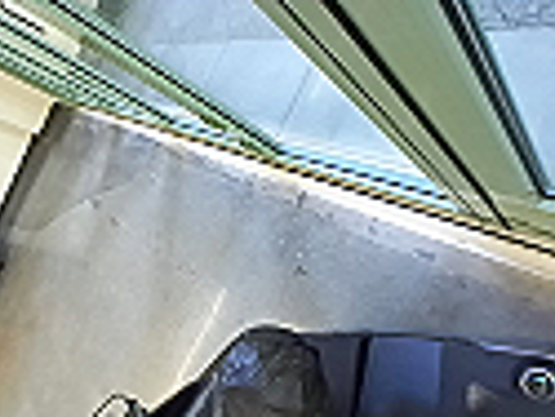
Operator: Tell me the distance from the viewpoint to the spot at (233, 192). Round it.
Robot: Maybe 1.8 m.
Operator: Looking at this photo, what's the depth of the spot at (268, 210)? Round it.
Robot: Somewhere near 1.6 m.
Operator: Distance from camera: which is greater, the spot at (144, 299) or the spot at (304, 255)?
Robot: The spot at (144, 299) lies farther out.
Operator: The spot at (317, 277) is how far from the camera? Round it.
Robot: Close to 1.4 m.
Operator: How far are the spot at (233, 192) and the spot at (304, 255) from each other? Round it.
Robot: approx 0.5 m
